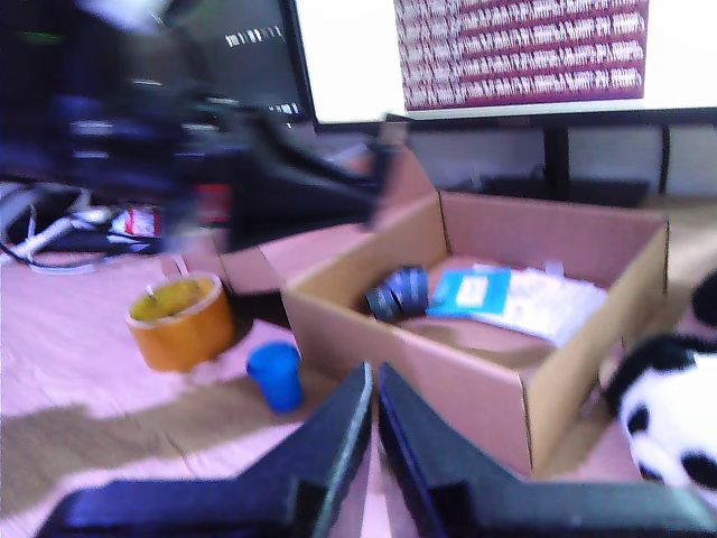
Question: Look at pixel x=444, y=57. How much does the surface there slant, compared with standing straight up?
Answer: 4 deg

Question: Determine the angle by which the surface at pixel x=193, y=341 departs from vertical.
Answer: 2 deg

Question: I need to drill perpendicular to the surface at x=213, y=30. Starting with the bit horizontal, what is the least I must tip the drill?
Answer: 1 deg

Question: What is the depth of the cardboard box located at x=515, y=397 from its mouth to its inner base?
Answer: 0.067 m

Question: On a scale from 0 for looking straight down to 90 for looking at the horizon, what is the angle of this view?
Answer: 62 deg

